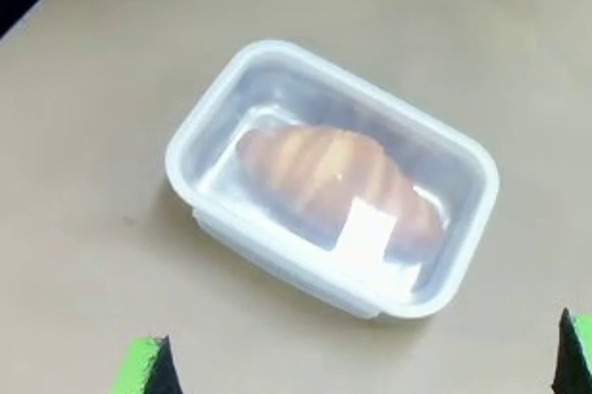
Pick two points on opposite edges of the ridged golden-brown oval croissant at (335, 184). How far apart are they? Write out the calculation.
Physical span ~ 12.1 cm
Edges: (247, 169), (423, 199)
Apparent span = sqrt((423 - 247)**2 + (199 - 169)**2) = 179 px
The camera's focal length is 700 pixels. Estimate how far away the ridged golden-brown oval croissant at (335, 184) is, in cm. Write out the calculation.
Distance from the camera = focal length * physical span / apparent span = 700 * 12.1 / 179 = 47.3 cm
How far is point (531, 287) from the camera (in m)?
0.477
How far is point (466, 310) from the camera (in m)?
0.459
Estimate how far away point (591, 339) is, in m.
0.126
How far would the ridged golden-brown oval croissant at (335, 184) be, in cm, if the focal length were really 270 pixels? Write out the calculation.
Distance from the camera = focal length * physical span / apparent span = 270 * 12.1 / 179 = 18.3 cm
